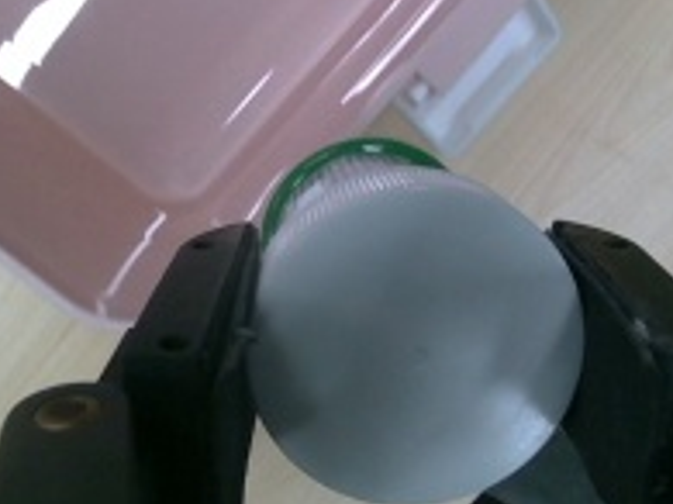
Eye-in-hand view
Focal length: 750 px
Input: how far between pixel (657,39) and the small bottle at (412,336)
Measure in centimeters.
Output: 27.2
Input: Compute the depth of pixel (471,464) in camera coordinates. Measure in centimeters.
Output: 9.2
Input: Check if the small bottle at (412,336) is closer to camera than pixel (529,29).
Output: yes
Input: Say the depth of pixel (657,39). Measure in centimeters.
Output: 31.0
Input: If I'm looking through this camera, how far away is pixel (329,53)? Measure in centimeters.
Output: 28.8
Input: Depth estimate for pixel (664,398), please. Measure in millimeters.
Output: 73
